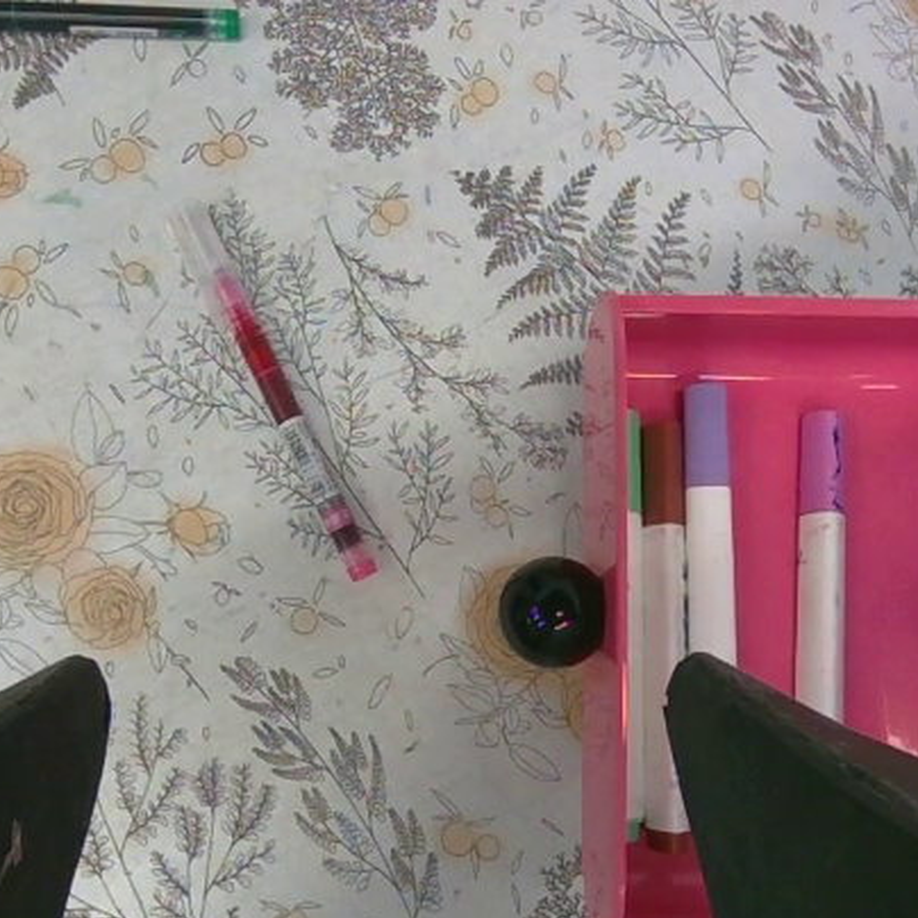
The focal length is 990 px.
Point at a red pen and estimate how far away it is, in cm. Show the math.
Pixel: (192, 226)
Endpoints: (182, 209), (366, 576)
Size in pixels = √((366 - 182)² + (576 - 209)²) = 411 px
Physical size ≈ 14.0 cm
Depth = focal length · physical size / size in pixels = 990 · 14.0 / 411 = 33.7 cm
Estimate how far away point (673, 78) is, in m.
0.38
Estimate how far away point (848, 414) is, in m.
0.29
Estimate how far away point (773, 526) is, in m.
0.29
